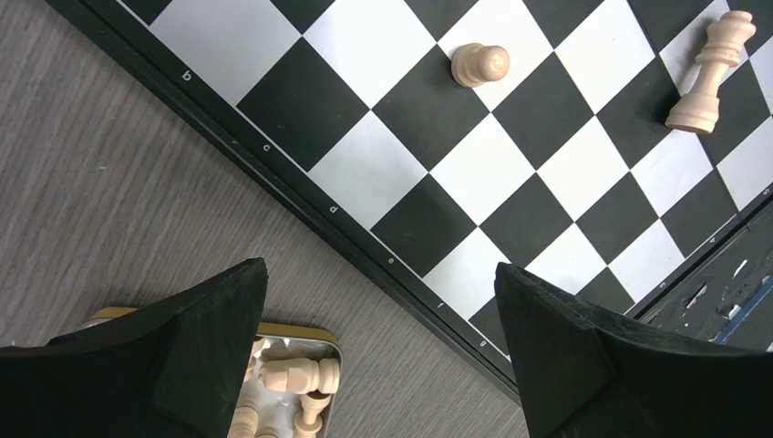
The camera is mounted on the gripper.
Q: Quick check: fingertips to the dozen pale beige wooden chessmen located at x=694, y=116, along the approach axis, how far?
(A) 1.6 inches
(B) 2.4 inches
A: B
Q: To grab the board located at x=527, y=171, do I steer left or right?
(A) left
(B) right
A: B
Q: Along the gripper's forward direction, how far do the fingertips have left to the board?
(A) 1.9 inches
(B) 0.4 inches
(C) 0.2 inches
(D) 0.9 inches
A: A
Q: The dozen pale beige wooden chessmen located at x=694, y=116, relative to the gripper: left side or right side?
(A) right
(B) left
A: A
Q: Camera view: the toppled pawn located at x=481, y=61 left or right of the gripper?
(A) left
(B) right
A: B
